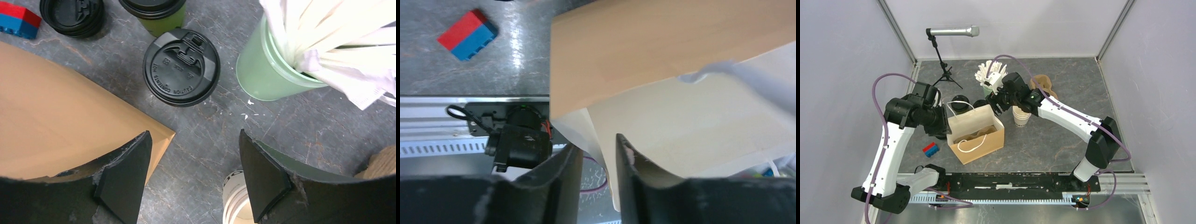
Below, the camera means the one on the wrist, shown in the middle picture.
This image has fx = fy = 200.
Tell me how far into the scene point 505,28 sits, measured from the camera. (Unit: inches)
12.2 inches
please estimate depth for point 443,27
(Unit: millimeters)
291 millimeters
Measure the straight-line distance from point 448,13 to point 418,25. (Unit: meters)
0.045 meters
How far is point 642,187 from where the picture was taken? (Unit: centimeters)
6.3 centimeters
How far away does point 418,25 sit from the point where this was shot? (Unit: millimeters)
284 millimeters
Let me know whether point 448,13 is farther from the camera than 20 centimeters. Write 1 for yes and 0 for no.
1
